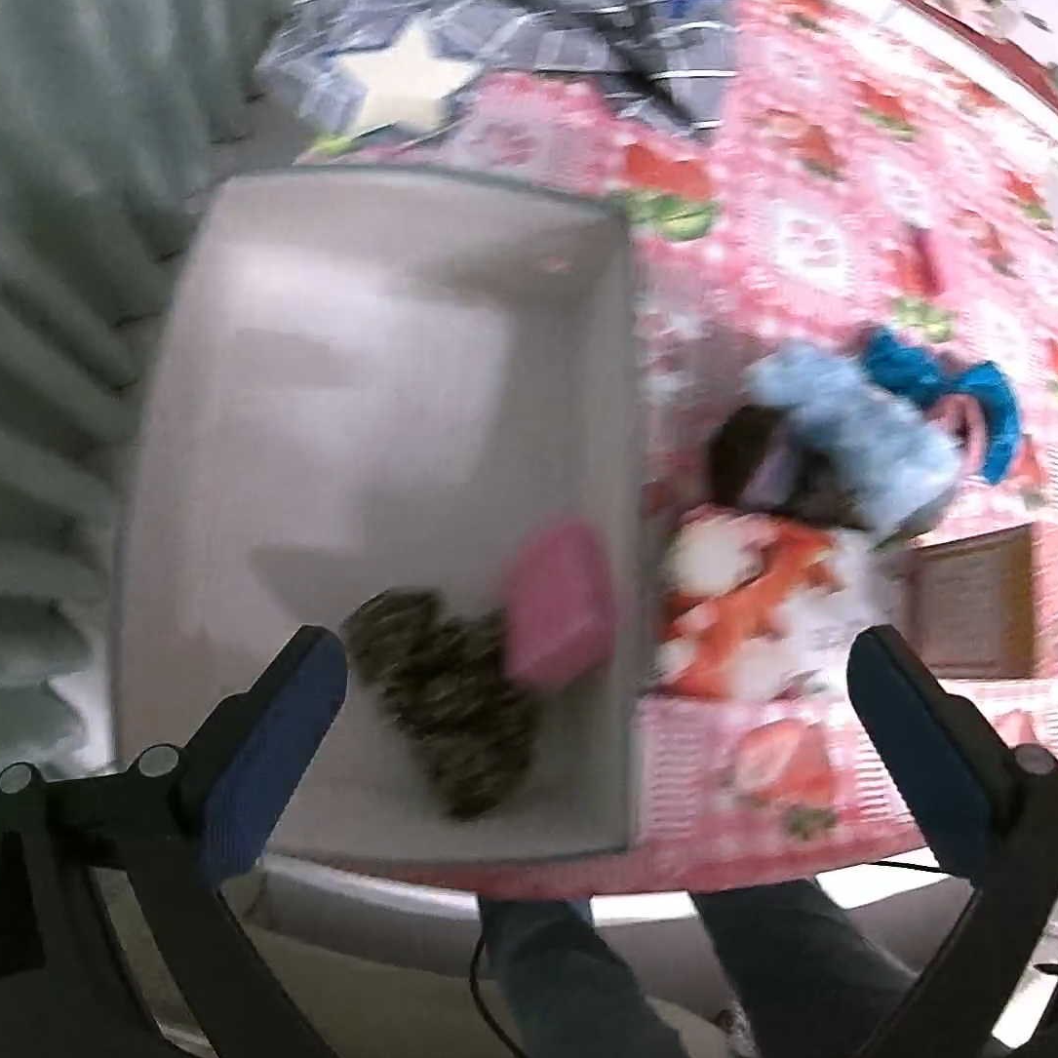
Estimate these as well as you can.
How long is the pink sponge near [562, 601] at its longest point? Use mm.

72

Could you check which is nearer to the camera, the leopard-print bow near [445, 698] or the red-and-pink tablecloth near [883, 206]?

leopard-print bow

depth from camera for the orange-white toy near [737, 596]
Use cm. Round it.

27

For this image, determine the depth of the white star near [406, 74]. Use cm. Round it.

34

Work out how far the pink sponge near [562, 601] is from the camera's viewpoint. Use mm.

239

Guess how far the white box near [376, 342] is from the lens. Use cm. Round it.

31

